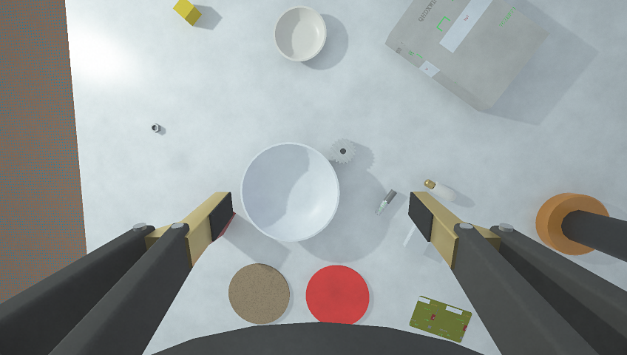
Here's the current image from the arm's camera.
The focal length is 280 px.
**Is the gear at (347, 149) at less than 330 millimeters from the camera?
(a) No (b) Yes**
(a) No

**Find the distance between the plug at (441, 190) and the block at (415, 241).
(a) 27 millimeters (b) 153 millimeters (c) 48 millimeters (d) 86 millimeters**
(d) 86 millimeters

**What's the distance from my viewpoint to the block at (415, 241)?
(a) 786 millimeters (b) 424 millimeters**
(b) 424 millimeters

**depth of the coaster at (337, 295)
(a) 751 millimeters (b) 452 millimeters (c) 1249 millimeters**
(b) 452 millimeters

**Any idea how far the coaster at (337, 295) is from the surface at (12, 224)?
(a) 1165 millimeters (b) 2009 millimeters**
(b) 2009 millimeters

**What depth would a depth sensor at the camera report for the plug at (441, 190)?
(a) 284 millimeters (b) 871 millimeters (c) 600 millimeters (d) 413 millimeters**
(d) 413 millimeters

